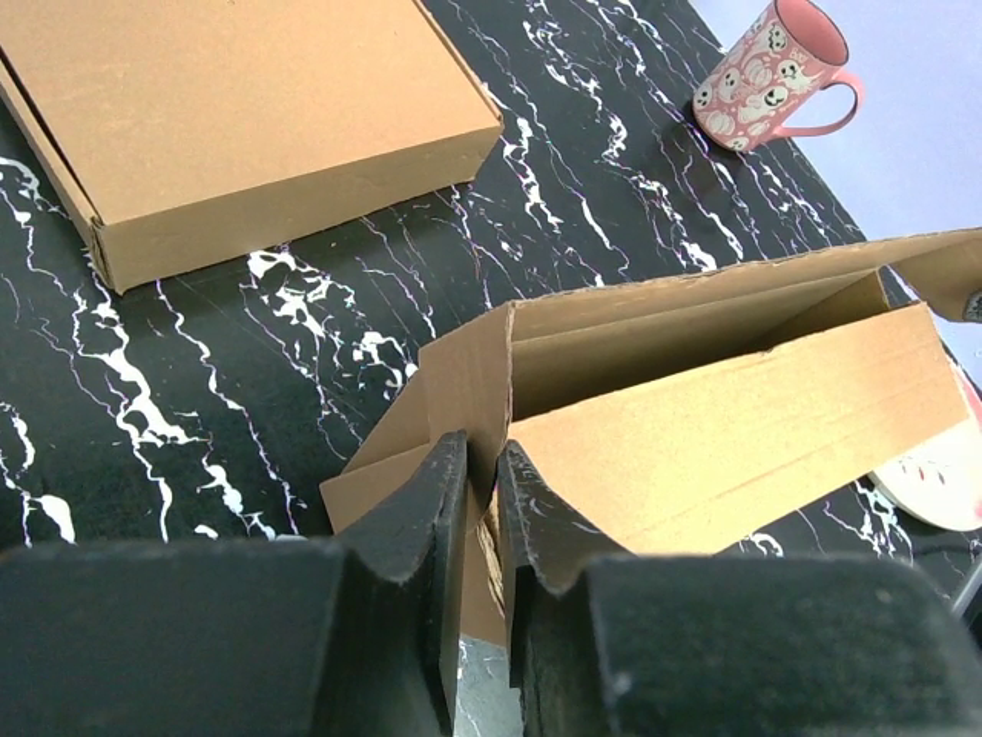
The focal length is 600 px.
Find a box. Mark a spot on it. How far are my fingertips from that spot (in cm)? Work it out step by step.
Where the fingertips would meet: pixel (485, 452), depth ≈ 14.9 cm
Box: pixel (203, 131), depth ≈ 31.6 cm
Ahead = object depth - fingertip depth = 31.6 - 14.9 = 16.7 cm
Right of the fingertips ≈ -15.2 cm
Down from the fingertips ≈ -14.9 cm
Straight-line distance = √(ahead² + right² + down²) = √(16.7² + (-15.2)² + (-14.9)²) = 27.1 cm
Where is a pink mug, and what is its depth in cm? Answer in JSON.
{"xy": [792, 54], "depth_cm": 51.9}
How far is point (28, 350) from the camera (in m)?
0.30
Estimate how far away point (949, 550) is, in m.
0.51
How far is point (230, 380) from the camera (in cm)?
33.2
